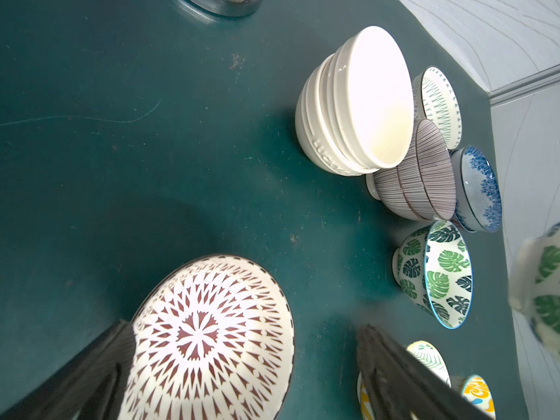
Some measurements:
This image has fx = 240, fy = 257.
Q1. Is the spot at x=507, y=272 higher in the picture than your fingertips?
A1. Yes

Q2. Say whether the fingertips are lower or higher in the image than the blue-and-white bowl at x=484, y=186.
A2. Lower

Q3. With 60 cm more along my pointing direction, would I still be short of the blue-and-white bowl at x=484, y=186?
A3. No

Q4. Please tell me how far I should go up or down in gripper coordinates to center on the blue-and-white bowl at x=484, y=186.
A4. 4.7 cm down

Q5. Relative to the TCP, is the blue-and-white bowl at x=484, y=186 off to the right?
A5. Yes

